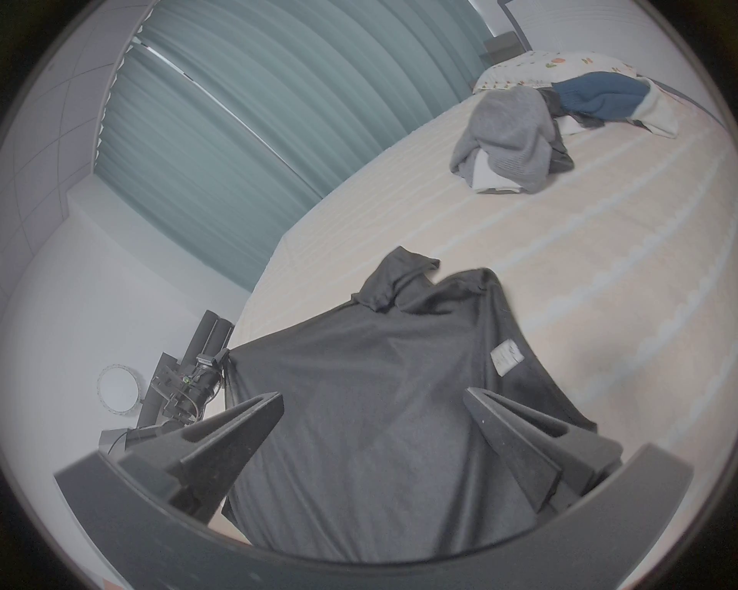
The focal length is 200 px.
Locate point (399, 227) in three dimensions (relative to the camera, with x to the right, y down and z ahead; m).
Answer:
(0.062, -0.135, 0.378)

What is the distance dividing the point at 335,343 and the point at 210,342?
2.24m

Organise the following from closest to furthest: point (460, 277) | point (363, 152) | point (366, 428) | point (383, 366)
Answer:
1. point (460, 277)
2. point (366, 428)
3. point (383, 366)
4. point (363, 152)

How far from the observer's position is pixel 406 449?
15.7 cm

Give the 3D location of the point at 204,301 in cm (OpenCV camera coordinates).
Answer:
(-186.0, 7.1, 185.8)

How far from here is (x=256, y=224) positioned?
160.8 cm

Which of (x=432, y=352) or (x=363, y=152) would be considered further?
(x=363, y=152)

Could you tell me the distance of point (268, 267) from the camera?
1.08 m

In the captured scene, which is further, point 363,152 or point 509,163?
point 363,152

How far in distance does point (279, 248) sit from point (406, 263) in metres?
1.14

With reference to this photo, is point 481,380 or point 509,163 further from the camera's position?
point 509,163

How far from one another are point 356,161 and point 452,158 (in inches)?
44.78

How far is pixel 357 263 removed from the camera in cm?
40.5

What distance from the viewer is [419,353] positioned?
204 millimetres

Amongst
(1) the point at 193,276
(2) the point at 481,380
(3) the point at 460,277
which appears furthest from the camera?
(1) the point at 193,276

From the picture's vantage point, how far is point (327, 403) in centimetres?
24.8

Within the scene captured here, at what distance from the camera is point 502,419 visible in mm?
57

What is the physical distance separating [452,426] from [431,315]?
0.11m

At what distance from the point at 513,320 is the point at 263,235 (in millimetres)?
1999

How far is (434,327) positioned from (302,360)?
0.24m

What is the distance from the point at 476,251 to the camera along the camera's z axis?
0.756 feet

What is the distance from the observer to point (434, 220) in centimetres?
31.8

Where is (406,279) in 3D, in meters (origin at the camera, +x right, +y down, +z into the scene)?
(0.046, -0.019, 0.237)
